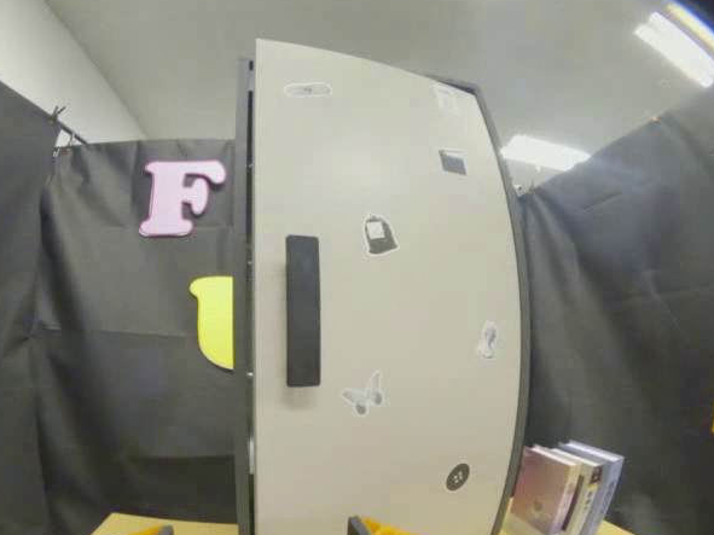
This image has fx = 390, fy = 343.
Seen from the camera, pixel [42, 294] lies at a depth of 0.88 m.
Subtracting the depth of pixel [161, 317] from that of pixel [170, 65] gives 1.36 m.
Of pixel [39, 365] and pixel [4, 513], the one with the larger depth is pixel [39, 365].
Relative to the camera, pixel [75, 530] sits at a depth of 0.64 m.
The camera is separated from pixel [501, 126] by 2.84 m.
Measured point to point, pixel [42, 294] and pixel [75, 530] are 0.86 m apart.
